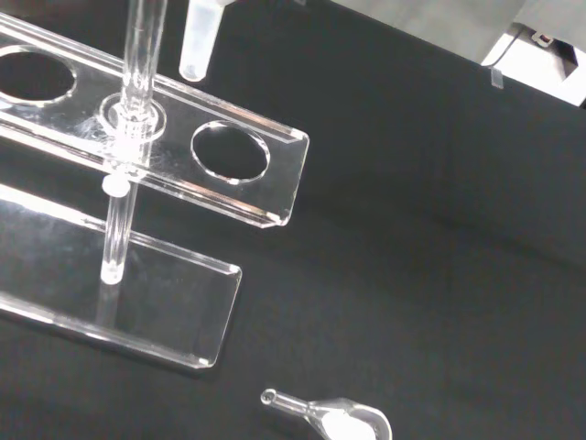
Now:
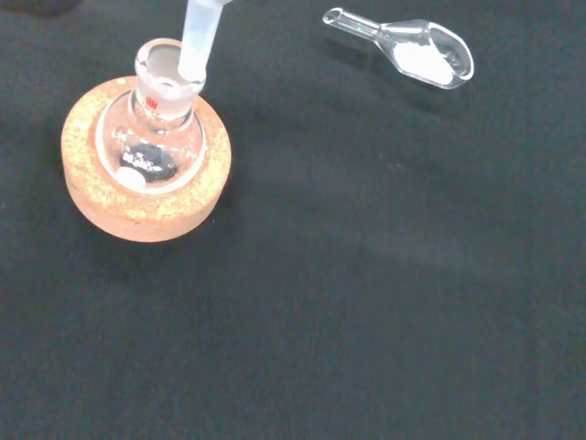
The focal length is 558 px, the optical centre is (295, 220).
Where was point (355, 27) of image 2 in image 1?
[288, 405]
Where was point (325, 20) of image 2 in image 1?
[263, 400]
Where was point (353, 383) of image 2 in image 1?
out of view
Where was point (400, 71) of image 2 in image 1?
out of view
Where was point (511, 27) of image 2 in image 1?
[434, 385]
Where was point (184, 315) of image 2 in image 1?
out of view
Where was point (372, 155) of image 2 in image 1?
out of view
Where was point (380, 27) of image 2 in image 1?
[308, 405]
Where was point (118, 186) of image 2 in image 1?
out of view
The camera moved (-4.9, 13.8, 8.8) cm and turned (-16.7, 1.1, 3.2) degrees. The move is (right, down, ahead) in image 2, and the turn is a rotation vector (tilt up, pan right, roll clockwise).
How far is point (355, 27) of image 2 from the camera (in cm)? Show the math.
In image 1: (288, 405)
Lens distortion: small
Without the rotation = (288, 405) rotated by (16.7, -1.1, -3.2) degrees = (283, 236)
Shift in y = 236 - 27 = 209 px
Pixels from centre = 236 - 220 = 16 px
Depth = (focal length * move down - pixels from centre * move ahead) / shift = (558 * 13.8 - 16 * 8.8) / 209 = (7700.4 - 140.8) / 209 = 7559.6 / 209 = 36.2 cm
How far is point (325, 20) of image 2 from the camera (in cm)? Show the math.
In image 1: (263, 400)
Lens distortion: small
Without the rotation = (263, 400) rotated by (16.7, -1.1, -3.2) degrees = (259, 233)
Shift in y = 233 - 20 = 213 px
Pixels from centre = 233 - 220 = 13 px
Depth = (focal length * move down - pixels from centre * move ahead) / shift = (558 * 13.8 - 13 * 8.8) / 213 = (7700.4 - 114.4) / 213 = 7586 / 213 = 35.6 cm
